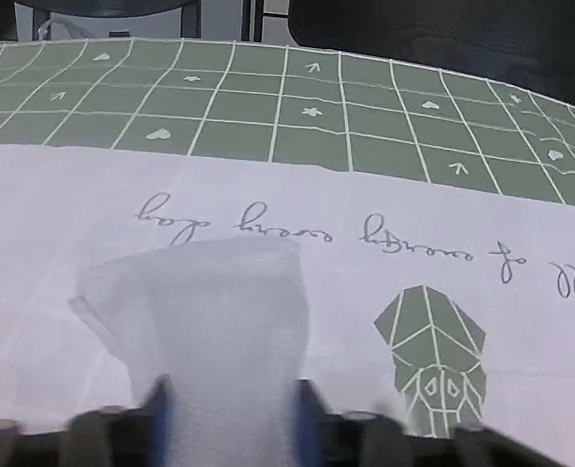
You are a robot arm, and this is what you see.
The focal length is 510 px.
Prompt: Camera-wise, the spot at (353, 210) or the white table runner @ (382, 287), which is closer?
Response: The white table runner @ (382, 287).

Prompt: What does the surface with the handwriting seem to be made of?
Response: It seems to be made of fabric or a cloth-like covering.

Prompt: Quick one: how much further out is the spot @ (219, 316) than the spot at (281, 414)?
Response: ~3.2 cm.

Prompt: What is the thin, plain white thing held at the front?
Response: It looks like a white tissue or thin cloth.

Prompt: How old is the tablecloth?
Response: Can't tell from the photo.

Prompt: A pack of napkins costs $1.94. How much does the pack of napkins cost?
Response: The pack of napkins costs $1.94.

